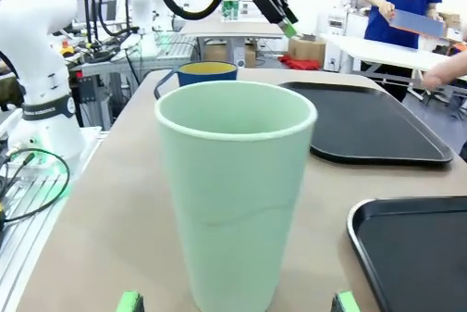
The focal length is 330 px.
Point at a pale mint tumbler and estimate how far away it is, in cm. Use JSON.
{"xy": [237, 137], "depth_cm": 14.1}
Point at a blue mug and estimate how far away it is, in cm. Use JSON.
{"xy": [193, 72], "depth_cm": 40.2}
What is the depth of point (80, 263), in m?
0.292
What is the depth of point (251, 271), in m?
0.206
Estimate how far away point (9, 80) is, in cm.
179.7
